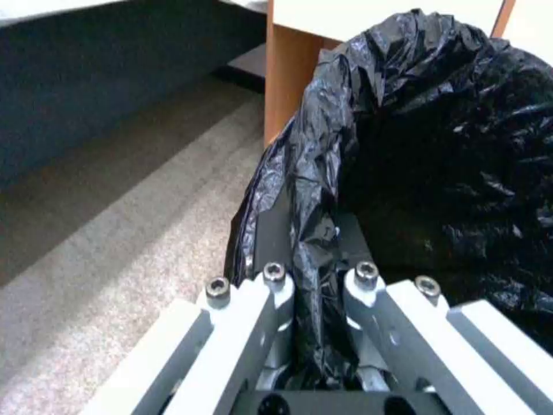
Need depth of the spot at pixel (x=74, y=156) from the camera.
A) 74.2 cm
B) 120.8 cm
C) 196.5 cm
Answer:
A) 74.2 cm
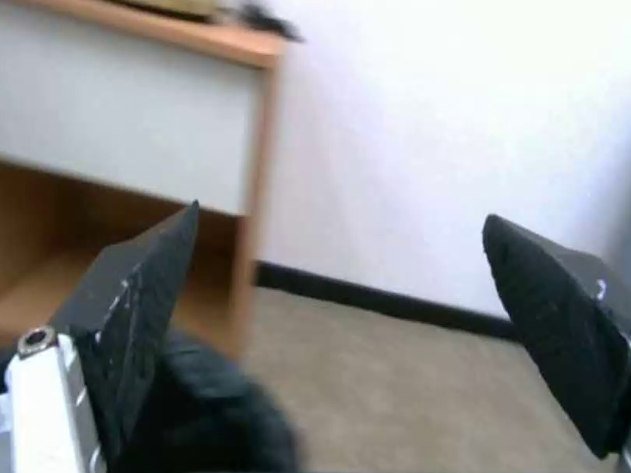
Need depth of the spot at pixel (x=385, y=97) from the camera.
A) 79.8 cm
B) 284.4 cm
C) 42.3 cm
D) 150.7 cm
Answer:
A) 79.8 cm
